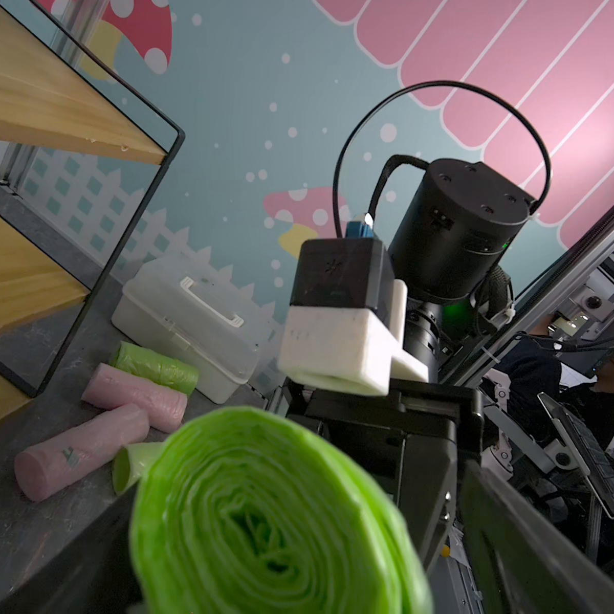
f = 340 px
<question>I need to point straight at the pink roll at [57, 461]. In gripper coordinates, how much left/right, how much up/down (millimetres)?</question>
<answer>Move the gripper 267mm left and 217mm down.</answer>
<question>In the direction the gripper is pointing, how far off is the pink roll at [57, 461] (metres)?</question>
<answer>0.186m ahead.</answer>
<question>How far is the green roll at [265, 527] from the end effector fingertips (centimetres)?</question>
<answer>I'd put it at 3.0cm.</answer>
